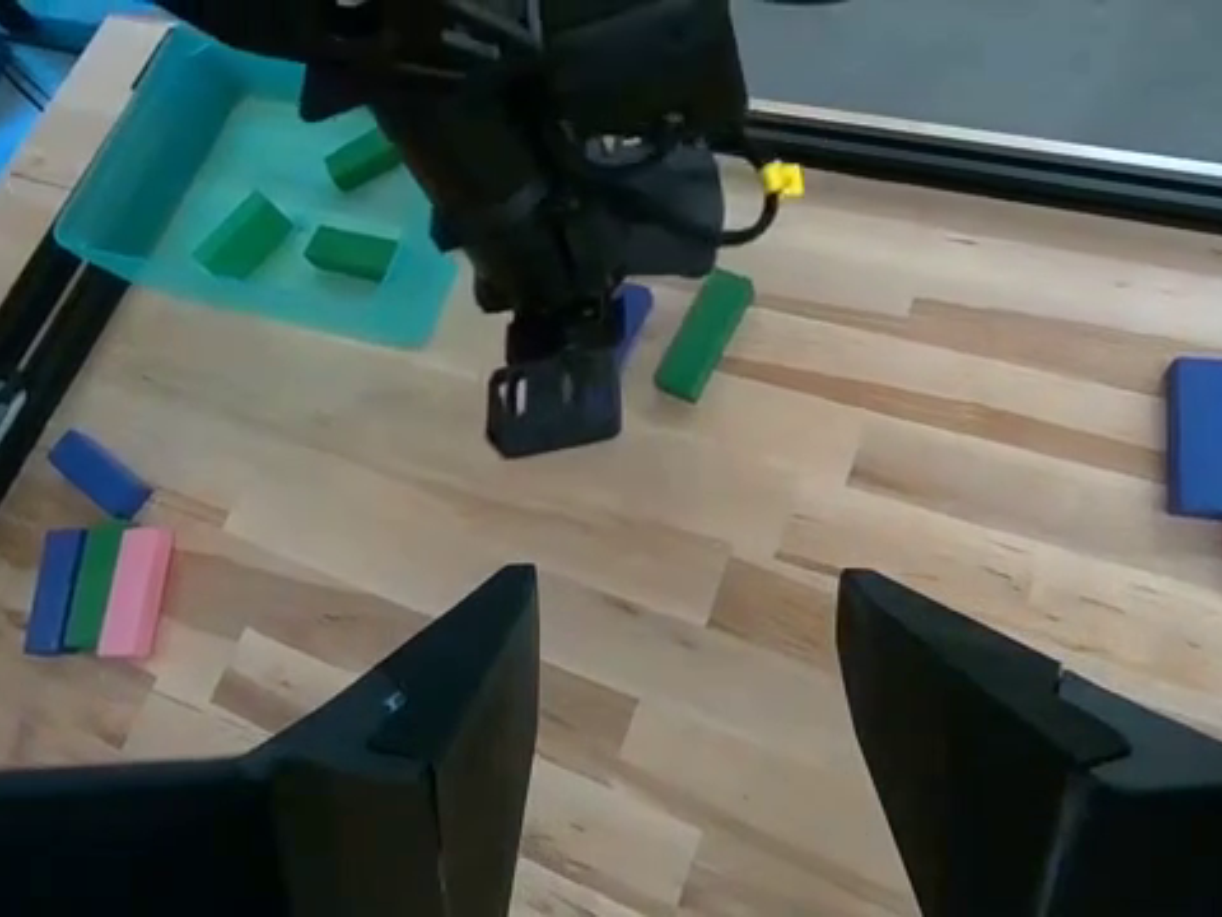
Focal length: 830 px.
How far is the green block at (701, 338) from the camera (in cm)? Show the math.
Real size ≈ 7.5 cm
Edges: (673, 393), (735, 276)
Apparent size = √((735 - 673)² + (393 - 276)²) = 132 px
Depth = focal length × real size / apparent size = 830 × 7.5 / 132 = 47.2 cm
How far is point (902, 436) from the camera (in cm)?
42.1
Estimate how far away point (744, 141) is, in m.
0.490
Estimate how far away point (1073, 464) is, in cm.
39.7
